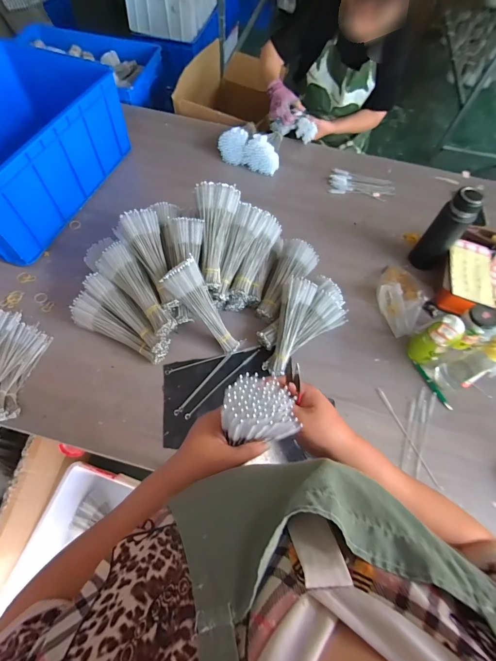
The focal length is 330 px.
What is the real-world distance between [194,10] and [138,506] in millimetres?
2458

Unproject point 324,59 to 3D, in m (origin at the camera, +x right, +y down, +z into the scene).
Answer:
(0.263, -0.930, 1.117)

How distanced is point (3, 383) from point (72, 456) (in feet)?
1.38

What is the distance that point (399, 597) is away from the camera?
0.20 m

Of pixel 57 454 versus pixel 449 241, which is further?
pixel 57 454

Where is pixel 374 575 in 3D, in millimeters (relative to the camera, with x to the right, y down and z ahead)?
(81, 157, 208)

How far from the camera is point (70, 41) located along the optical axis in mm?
1422

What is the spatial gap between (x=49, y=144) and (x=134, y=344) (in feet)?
1.83

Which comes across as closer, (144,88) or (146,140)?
(146,140)

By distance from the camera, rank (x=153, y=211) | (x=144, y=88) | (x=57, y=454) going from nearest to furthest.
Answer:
(x=153, y=211), (x=57, y=454), (x=144, y=88)

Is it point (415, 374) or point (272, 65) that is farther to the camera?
point (272, 65)

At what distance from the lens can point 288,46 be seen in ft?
4.11

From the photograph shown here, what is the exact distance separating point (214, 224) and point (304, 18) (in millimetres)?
1003

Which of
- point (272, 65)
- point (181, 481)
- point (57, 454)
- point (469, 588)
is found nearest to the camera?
point (469, 588)

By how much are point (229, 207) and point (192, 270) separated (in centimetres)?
19.2

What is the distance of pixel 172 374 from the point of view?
77.4 cm

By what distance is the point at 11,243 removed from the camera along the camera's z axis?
0.82 m

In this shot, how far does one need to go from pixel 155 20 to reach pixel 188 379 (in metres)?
2.19

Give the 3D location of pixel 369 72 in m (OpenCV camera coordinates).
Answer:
(0.415, -0.882, 1.109)

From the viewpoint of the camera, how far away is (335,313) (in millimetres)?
808

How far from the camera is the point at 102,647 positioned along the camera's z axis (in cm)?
19.3

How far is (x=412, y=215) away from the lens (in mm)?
1001

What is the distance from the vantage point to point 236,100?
5.299 feet
